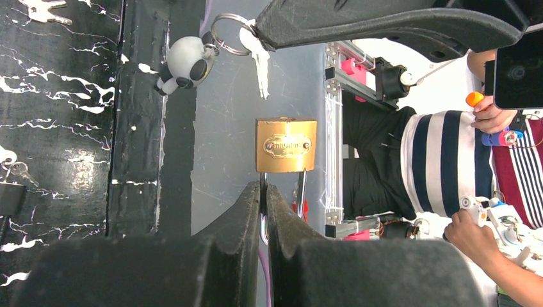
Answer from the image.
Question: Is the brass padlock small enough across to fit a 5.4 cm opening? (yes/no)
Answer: yes

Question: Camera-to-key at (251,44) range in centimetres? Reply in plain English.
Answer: Measured from the camera, the key at (251,44) is 12 cm away.

